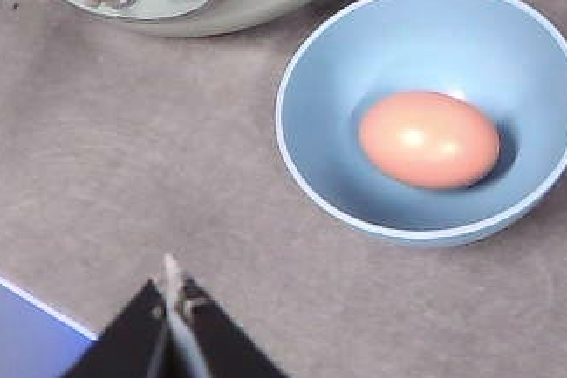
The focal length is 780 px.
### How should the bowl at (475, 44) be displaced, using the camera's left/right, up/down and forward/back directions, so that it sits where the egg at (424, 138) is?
0.029m to the left, then 0.042m down, then 0.020m back

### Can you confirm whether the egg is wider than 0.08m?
no

